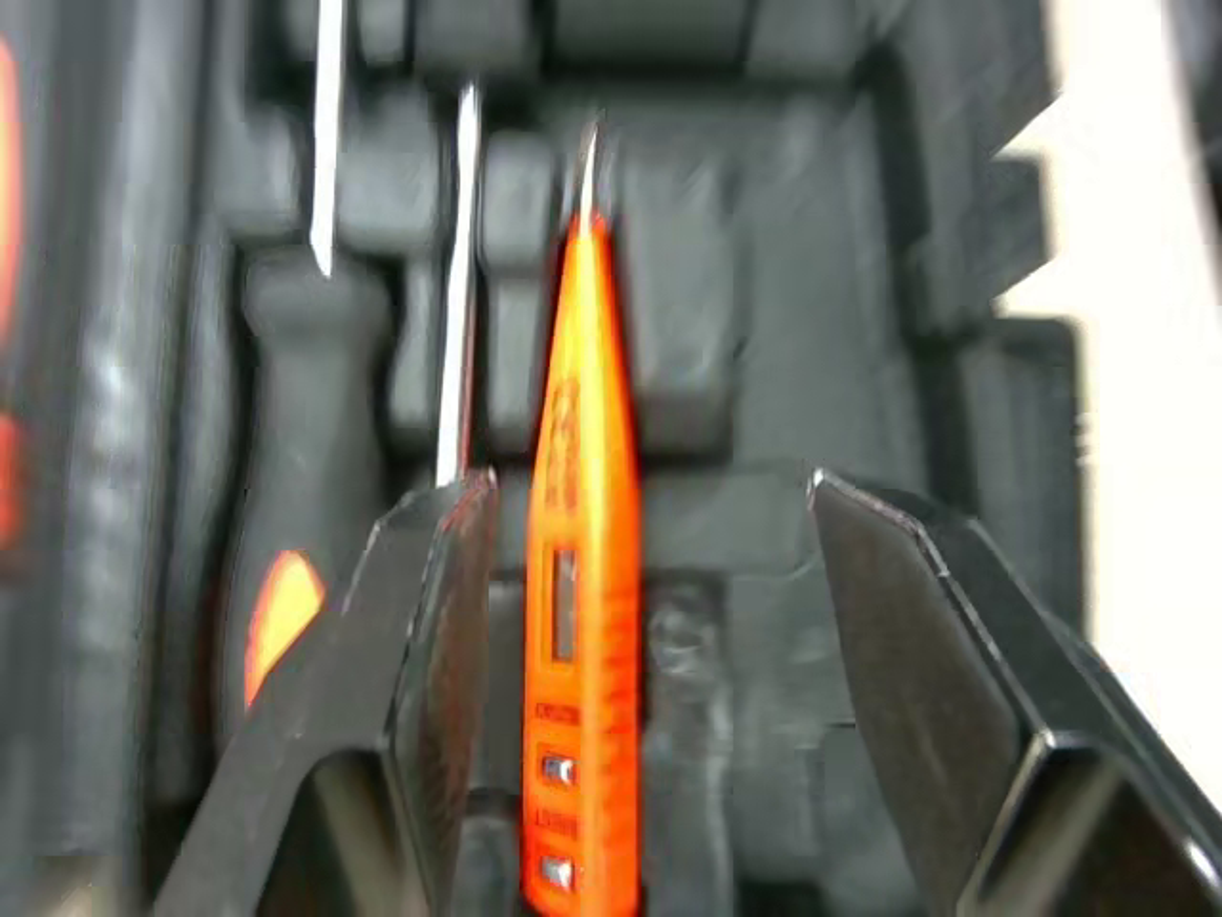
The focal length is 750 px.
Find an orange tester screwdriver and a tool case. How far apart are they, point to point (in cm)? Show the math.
Orange tester screwdriver: at (583, 539), depth ≈ 11.5 cm
Tool case: at (825, 224), depth ≈ 13.7 cm
Offset in the image plane ≈ 7.0 cm
Depth offset = 13.7 - 11.5 = 2.2 cm
Total distance = √(offset in the image plane² + depth offset²) = √(7.0² + 2.2²) = 7.3 cm
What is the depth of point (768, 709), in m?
0.126
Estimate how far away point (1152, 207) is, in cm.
15.4
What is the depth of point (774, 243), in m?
0.137
